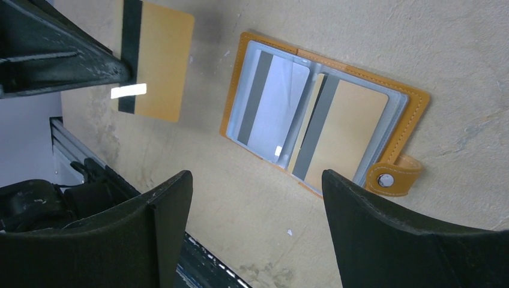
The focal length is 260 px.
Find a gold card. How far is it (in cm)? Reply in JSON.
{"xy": [159, 63], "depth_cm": 19.5}
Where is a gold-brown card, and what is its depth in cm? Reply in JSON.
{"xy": [346, 135], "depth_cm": 18.7}
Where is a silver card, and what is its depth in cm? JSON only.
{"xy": [267, 105], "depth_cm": 22.6}
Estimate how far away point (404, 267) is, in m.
0.066
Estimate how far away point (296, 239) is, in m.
0.248
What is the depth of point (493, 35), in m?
0.141
